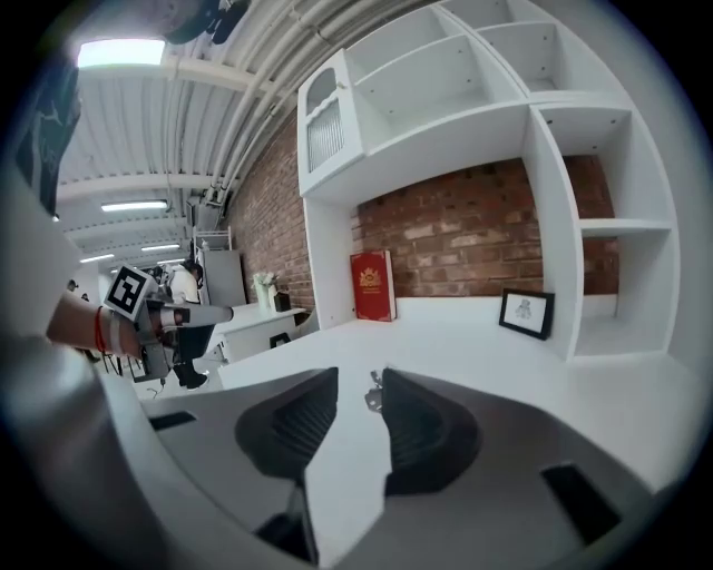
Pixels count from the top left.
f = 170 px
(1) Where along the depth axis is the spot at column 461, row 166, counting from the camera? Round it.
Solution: Its depth is about 42 cm.
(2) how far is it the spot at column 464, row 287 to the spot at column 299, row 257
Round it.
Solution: Around 107 cm.
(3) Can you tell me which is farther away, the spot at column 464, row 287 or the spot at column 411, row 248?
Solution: The farther one is the spot at column 411, row 248.
